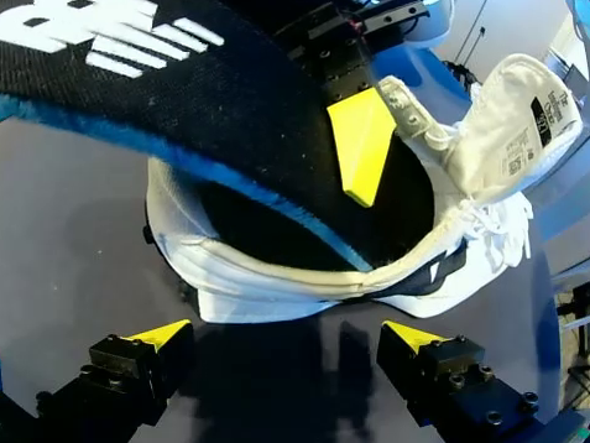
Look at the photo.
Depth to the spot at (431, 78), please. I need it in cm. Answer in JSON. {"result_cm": 34.5}
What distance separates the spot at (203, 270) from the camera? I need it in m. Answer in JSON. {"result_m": 0.101}
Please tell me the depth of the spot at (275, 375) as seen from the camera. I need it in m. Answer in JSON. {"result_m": 0.150}
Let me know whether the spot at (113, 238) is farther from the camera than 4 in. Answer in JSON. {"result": true}
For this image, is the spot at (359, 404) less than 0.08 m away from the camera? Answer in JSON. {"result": false}
